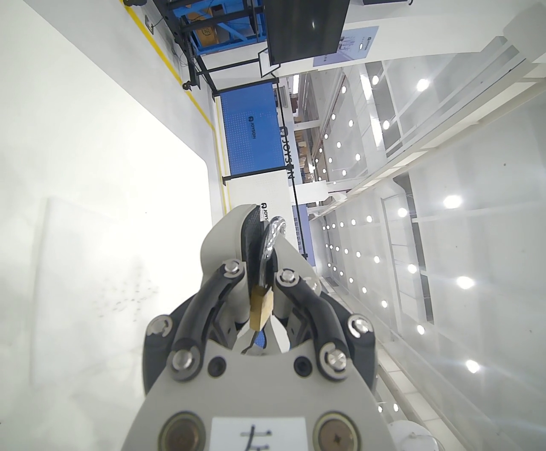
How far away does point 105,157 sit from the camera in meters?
0.30

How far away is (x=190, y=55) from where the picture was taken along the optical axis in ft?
7.03

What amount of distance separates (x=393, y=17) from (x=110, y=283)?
3.70 m

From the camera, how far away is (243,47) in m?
2.66

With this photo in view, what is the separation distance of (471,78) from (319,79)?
3.92 metres

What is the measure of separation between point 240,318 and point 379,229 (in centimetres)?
624.3

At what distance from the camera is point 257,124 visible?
319.6 cm

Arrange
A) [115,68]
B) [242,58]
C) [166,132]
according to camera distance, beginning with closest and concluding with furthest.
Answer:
[166,132], [115,68], [242,58]

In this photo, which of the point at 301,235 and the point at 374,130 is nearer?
the point at 301,235

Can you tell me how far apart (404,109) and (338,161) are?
7.621ft

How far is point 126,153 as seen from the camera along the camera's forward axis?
0.35 m

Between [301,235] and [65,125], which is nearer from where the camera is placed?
[65,125]

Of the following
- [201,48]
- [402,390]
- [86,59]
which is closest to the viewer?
[86,59]

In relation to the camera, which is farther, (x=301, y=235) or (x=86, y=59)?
(x=301, y=235)

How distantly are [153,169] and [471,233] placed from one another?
4.71m

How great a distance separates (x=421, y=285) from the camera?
14.378 feet

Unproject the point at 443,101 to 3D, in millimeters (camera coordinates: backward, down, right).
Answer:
(-3258, -2134, 3062)

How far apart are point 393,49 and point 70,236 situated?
4.09 metres

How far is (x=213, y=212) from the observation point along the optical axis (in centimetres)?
275.3

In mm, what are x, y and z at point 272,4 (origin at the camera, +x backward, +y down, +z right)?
(-1701, -1979, 64)

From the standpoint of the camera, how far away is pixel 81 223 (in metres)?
0.25

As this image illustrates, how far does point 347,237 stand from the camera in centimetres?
676.3

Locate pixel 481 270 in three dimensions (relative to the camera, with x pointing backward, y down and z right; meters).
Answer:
(-3.140, 0.742, 3.583)
